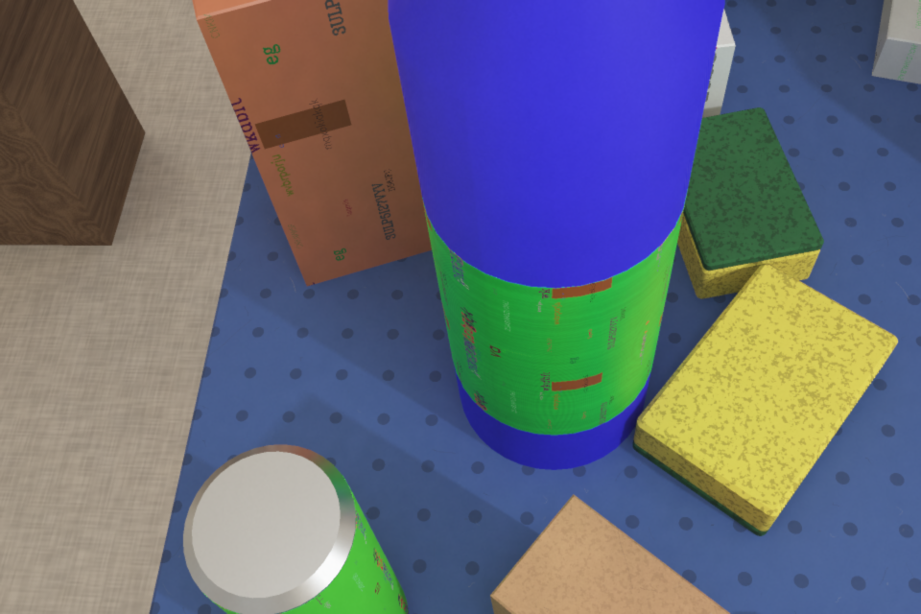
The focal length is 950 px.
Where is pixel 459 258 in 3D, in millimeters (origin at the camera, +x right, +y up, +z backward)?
(0, 15, -304)

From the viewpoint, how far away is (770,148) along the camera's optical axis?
0.469 metres

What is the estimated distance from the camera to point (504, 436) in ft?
1.343

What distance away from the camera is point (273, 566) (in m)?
0.278

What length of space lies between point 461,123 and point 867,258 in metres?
0.305

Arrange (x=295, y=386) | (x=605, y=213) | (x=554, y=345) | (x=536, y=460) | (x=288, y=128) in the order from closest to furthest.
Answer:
(x=605, y=213)
(x=554, y=345)
(x=288, y=128)
(x=536, y=460)
(x=295, y=386)

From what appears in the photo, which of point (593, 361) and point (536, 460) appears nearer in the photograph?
point (593, 361)

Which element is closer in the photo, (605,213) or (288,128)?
(605,213)

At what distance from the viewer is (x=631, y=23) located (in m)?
0.219

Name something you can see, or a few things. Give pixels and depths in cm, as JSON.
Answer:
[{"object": "sponge", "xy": [762, 396], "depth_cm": 40.6}]

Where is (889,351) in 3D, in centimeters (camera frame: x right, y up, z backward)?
(18.6, -1.9, -41.3)

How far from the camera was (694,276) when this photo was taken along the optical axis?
1.515 feet

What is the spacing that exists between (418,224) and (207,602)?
19.9 centimetres

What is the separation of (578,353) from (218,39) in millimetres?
172

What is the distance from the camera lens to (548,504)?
41.9 centimetres

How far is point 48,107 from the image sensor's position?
137.3 cm

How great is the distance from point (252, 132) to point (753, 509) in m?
0.255

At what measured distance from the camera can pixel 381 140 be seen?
413mm
